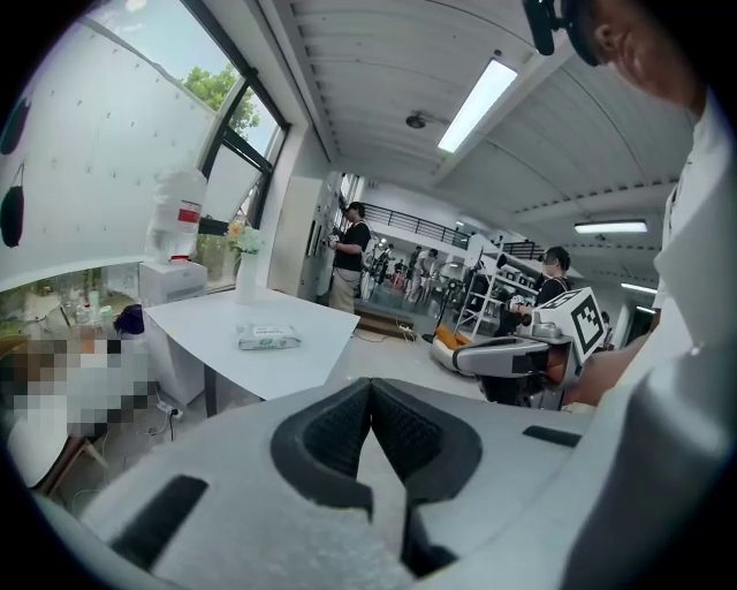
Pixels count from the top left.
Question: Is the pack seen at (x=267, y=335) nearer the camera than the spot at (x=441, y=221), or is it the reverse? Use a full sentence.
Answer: Of the pack seen at (x=267, y=335) and the spot at (x=441, y=221), the one in front from the camera's view is the pack seen at (x=267, y=335).

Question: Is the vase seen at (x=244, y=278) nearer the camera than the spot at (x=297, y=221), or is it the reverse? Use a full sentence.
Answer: Of the vase seen at (x=244, y=278) and the spot at (x=297, y=221), the one in front from the camera's view is the vase seen at (x=244, y=278).

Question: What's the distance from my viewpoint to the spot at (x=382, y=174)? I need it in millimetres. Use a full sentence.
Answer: The spot at (x=382, y=174) lies at roughly 2873 millimetres from the camera.

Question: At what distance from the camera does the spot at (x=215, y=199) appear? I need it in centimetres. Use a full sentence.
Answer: From where the picture was taken, the spot at (x=215, y=199) is about 124.7 centimetres away.

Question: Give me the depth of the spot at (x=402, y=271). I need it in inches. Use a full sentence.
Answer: The distance between the lens and the spot at (x=402, y=271) is 177.7 inches.

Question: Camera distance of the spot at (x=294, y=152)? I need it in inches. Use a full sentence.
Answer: The spot at (x=294, y=152) lies at roughly 67.8 inches from the camera.

